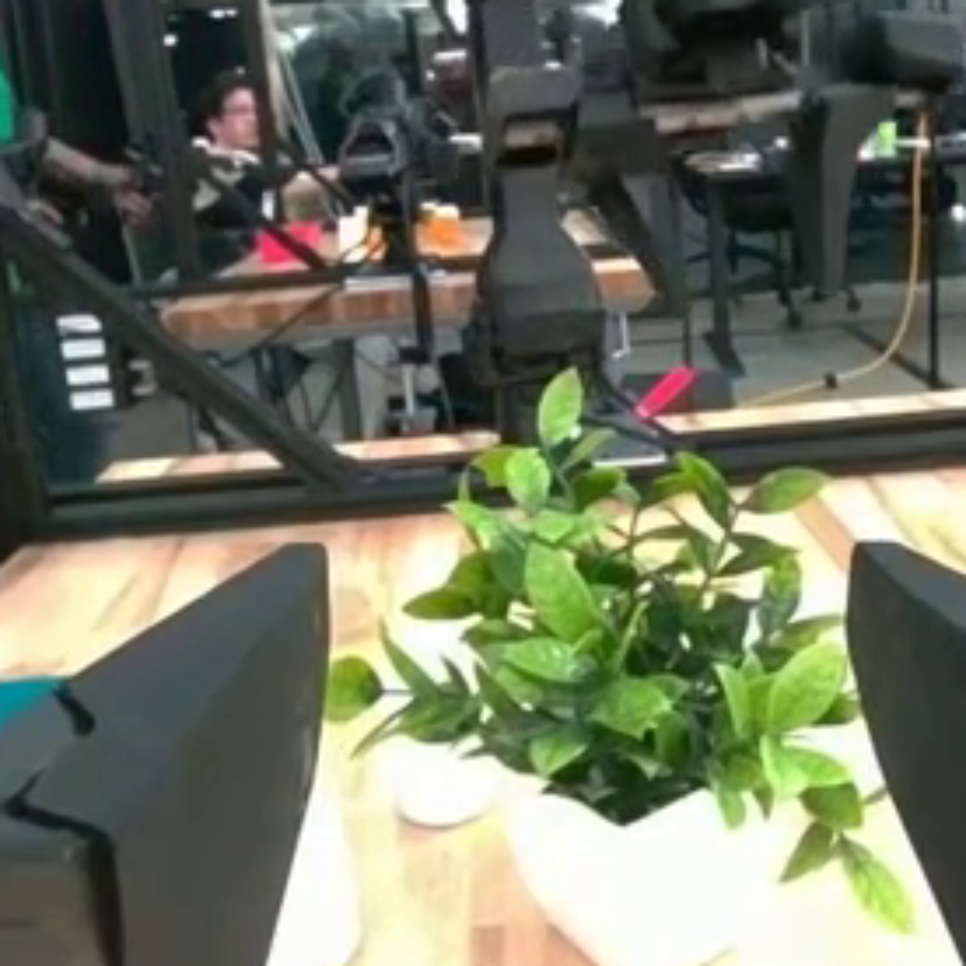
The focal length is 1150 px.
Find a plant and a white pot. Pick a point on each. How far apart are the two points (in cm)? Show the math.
Plant: at (649, 691), depth ≈ 29.9 cm
White pot: at (649, 890), depth ≈ 31.8 cm
Offset across the image ≈ 6.0 cm
Depth offset = 31.8 - 29.9 = 1.9 cm
Distance = sqrt(offset across the image^2 + depth offset^2) = sqrt(6.0^2 + 1.9^2) = 6.3 cm
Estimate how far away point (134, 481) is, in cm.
85.4
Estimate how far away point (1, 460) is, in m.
0.762
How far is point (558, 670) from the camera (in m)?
0.297
